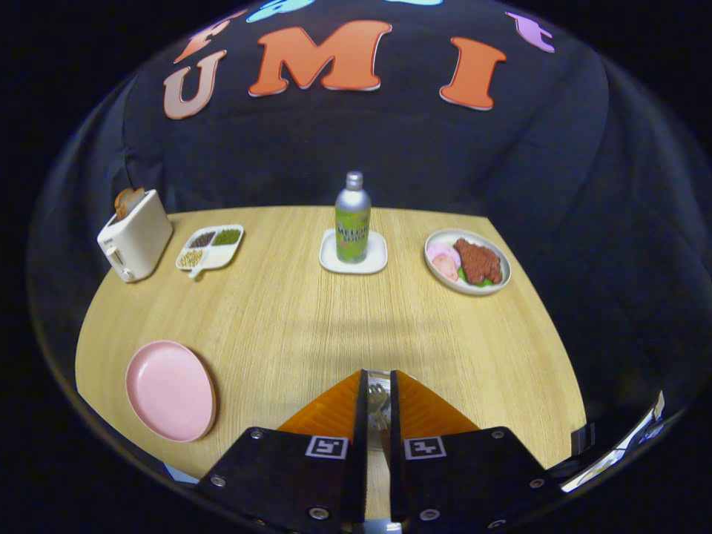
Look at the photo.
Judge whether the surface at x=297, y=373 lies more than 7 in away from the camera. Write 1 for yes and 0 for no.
1
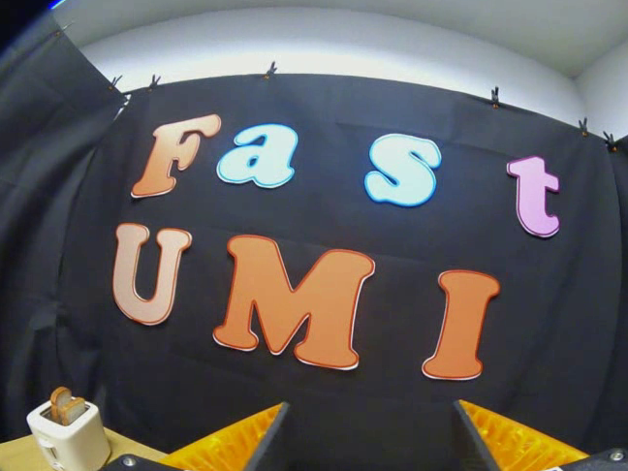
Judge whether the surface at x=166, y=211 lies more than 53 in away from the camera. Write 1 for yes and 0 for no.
0
